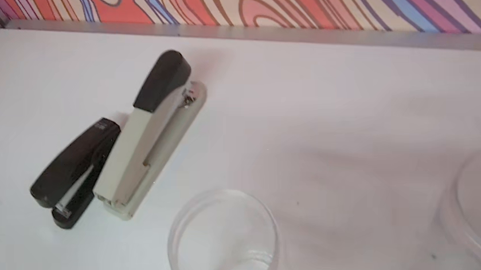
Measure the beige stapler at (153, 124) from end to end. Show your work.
Physical size ≈ 14.5 cm
Endpoints: (104, 204), (190, 66)
Size in pixels = √((190 - 104)² + (204 - 66)²) = 163 px
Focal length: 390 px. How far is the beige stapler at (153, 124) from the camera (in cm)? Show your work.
Depth = focal length · physical size / size in pixels = 390 · 14.5 / 163 = 34.7 cm
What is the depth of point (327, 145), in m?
0.33
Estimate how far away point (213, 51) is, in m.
0.44
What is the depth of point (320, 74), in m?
0.38
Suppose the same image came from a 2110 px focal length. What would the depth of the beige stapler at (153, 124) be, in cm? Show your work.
Depth = focal length · physical size / size in pixels = 2110 · 14.5 / 163 = 187.7 cm
